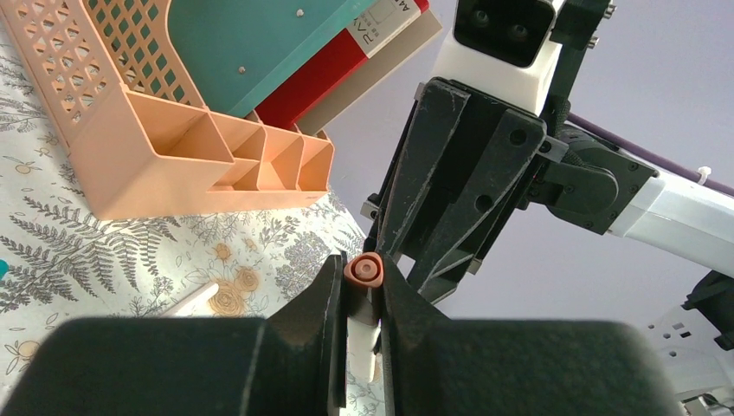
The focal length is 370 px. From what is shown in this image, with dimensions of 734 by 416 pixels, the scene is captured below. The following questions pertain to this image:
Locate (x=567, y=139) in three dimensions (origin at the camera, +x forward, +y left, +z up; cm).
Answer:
(26.0, -14.0, 5.1)

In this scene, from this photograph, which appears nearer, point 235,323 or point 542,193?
point 235,323

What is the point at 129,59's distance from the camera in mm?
394

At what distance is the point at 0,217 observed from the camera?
0.819ft

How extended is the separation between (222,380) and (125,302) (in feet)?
1.02

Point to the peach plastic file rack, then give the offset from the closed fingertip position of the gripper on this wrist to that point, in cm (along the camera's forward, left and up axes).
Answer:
[173, 164], offset (14.0, 15.0, 5.6)

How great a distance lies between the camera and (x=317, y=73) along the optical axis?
0.47 m

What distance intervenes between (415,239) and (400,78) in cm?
59.4

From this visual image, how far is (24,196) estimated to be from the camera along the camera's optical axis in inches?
10.59

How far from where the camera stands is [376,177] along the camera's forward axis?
76.0 cm

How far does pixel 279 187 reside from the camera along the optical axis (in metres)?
0.51

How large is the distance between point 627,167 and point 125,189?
0.37m

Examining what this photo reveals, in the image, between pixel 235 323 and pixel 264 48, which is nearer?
pixel 235 323

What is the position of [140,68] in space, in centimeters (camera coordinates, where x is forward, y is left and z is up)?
(38.8, 24.0, 15.2)

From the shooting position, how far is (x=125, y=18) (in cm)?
39.4

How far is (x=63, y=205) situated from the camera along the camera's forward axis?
11.29 inches

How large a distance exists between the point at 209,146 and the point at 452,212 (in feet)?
0.90
